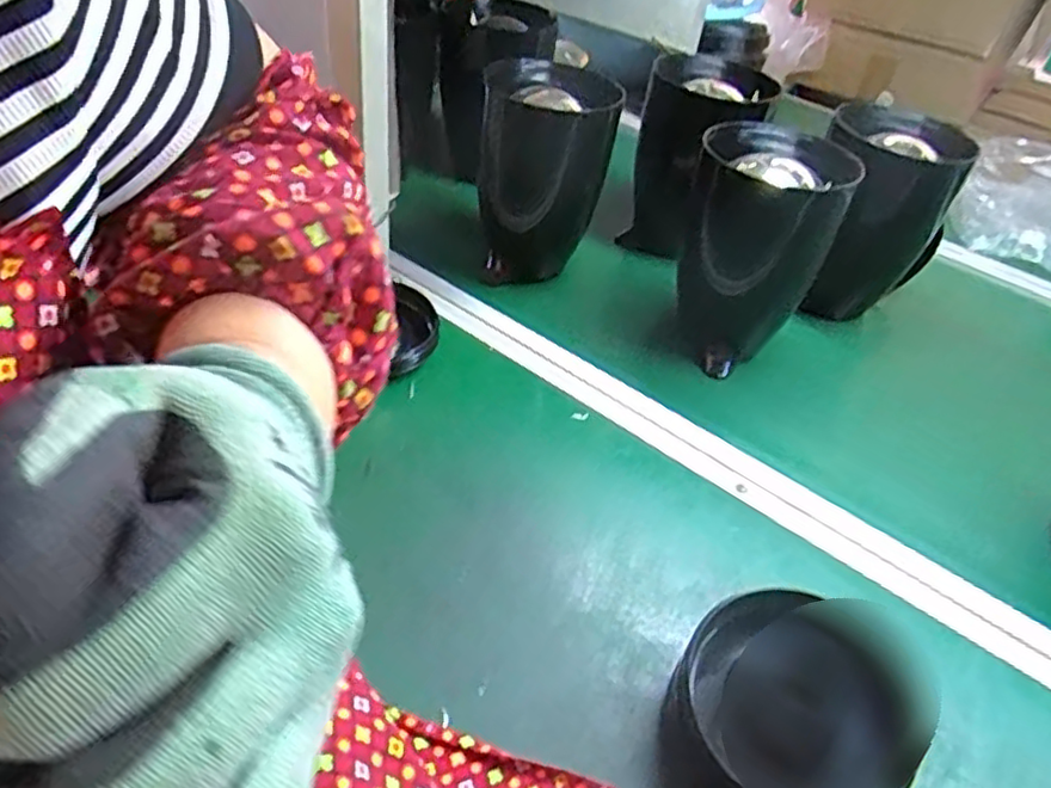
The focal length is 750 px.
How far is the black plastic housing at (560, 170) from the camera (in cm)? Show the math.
Edge pixels: (552, 60), (537, 283)
True size ≈ 21.6 cm
Size in the image = sqrt((552 - 537)^2 + (283 - 60)^2) = 224 px
Distance from the camera = focal length * true size / size in the image = 750 * 21.6 / 224 = 72.3 cm
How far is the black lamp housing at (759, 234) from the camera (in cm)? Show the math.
Edge pixels: (815, 135), (705, 374)
True size ≈ 23.4 cm
Size in the image = sqrt((815 - 705)^2 + (374 - 135)^2) = 263 px
Distance from the camera = focal length * true size / size in the image = 750 * 23.4 / 263 = 66.7 cm
